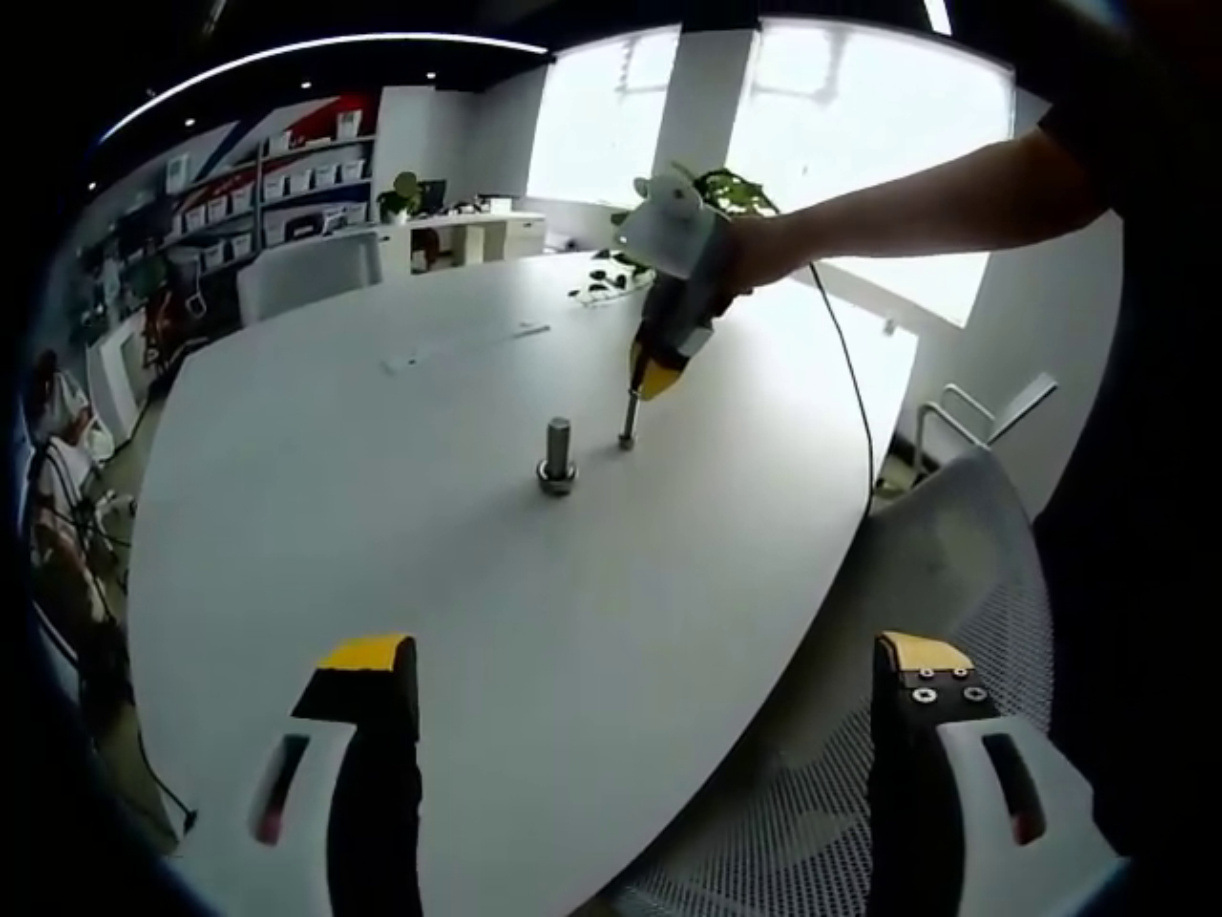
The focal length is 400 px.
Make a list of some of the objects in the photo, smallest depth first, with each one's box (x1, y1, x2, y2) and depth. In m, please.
1. white desk: [128, 254, 873, 917]; 0.256 m
2. green potted plant: [376, 172, 422, 225]; 2.330 m
3. black computer monitor: [420, 180, 447, 216]; 2.776 m

